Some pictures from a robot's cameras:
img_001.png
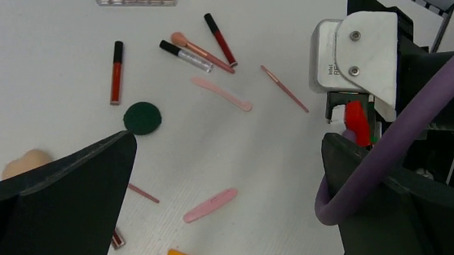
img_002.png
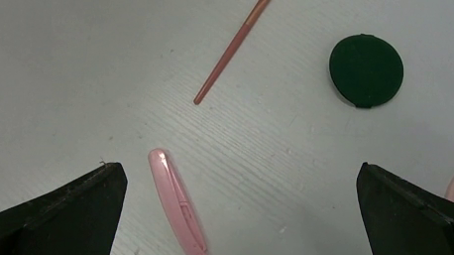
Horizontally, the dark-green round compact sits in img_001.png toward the left.
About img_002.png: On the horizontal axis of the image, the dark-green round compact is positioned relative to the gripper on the right.
